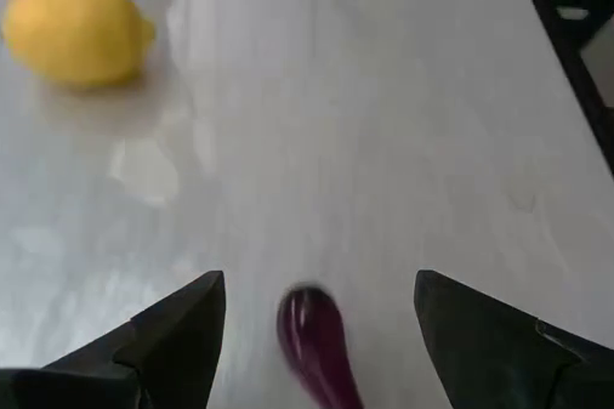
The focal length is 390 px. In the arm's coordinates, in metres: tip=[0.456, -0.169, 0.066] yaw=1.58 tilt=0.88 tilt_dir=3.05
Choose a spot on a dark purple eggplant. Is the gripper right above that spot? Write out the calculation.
Dark purple eggplant: at (319, 357)
Spot straight below the gripper: (297, 332)
Error right in the picture ≈ 0.009 m
Error up in the picture ≈ -0.008 m
Picture right, in the arm's axes = (cos(yaw), sin(yaw)) = (cos(1.58), sin(1.58)) = (-0.009, 1.000)
Picture up, in the arm's axes = (-sin(yaw), cos(yaw)) = (-1.000, -0.009)
Move = error right · picture right + error up · picture up = 0.009 · (-0.009, 1.000) + (-0.008) · (-1.000, -0.009) = (0.008, 0.009) m
Goal = tip + move = (0.456, -0.169) + (0.008, 0.009) = (0.464, -0.160) m
Length of the move = √(0.008² + 0.009²) = 0.012 m
Lined up (within 0.02 m)? 0.012 < 0.02, so yes
